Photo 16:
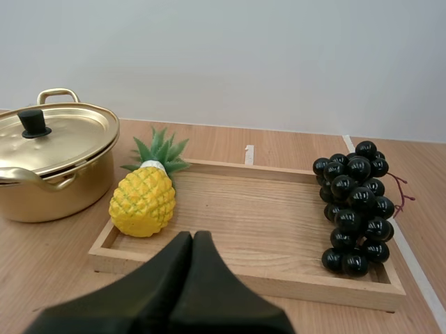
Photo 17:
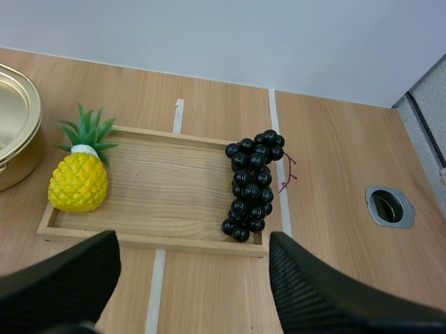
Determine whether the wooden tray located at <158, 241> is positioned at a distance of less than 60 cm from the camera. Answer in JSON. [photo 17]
{"result": true}
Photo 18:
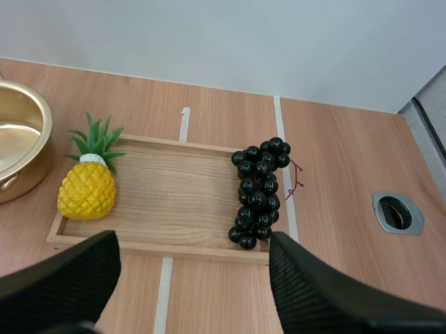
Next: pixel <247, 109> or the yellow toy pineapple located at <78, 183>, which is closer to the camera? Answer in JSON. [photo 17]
{"result": "yellow toy pineapple located at <78, 183>"}
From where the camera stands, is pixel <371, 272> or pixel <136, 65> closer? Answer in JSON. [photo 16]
{"result": "pixel <371, 272>"}
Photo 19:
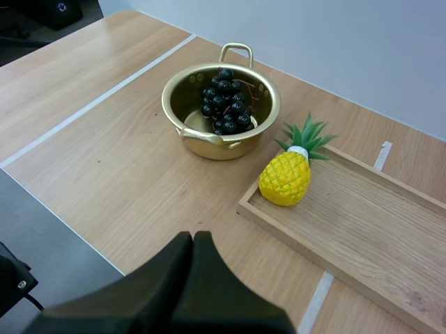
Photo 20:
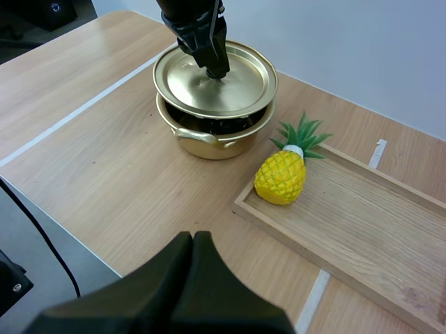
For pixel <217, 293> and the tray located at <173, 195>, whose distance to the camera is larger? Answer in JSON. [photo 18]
{"result": "tray located at <173, 195>"}
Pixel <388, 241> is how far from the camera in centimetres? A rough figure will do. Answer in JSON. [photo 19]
{"result_cm": 33}
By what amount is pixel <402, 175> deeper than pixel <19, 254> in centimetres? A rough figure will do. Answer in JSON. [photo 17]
{"result_cm": 17}
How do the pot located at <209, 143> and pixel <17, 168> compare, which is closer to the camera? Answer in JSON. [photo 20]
{"result": "pot located at <209, 143>"}
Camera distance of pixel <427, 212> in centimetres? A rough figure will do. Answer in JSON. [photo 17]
{"result_cm": 43}
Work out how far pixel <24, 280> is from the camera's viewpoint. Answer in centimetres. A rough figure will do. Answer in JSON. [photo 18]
{"result_cm": 7}
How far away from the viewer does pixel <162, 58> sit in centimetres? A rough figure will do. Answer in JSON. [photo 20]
{"result_cm": 37}
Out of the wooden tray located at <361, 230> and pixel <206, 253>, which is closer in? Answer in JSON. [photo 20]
{"result": "pixel <206, 253>"}
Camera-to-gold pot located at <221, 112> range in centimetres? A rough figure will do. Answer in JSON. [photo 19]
{"result_cm": 40}
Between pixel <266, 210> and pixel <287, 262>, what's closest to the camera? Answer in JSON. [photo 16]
{"result": "pixel <287, 262>"}
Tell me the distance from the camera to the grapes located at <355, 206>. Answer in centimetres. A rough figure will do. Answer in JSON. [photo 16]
{"result_cm": 22}
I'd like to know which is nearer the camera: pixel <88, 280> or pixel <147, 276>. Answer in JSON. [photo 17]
{"result": "pixel <88, 280>"}
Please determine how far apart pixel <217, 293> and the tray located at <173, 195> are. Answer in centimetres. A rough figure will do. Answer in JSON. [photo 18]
{"result_cm": 14}
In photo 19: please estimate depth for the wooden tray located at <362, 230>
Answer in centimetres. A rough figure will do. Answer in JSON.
{"result_cm": 34}
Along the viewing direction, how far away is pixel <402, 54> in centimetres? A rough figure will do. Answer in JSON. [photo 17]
{"result_cm": 45}
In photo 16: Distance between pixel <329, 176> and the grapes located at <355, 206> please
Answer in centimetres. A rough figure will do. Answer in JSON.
{"result_cm": 5}
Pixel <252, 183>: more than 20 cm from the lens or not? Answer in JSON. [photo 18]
{"result": true}
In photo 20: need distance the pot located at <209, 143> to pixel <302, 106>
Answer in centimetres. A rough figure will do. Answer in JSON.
{"result_cm": 24}
